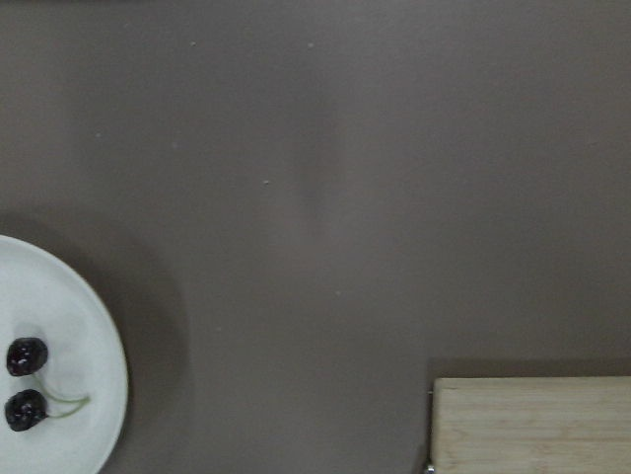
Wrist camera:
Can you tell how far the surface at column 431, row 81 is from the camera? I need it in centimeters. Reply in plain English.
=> The image puts the surface at column 431, row 81 at a depth of 30.7 cm.
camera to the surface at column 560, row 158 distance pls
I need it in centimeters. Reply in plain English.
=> From where the picture was taken, the surface at column 560, row 158 is about 31.1 cm away.
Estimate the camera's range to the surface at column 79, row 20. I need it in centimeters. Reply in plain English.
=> The estimated depth of the surface at column 79, row 20 from the camera is 30.7 cm.
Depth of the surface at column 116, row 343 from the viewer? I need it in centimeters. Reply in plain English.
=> From the lens, the surface at column 116, row 343 is about 29.9 cm away.
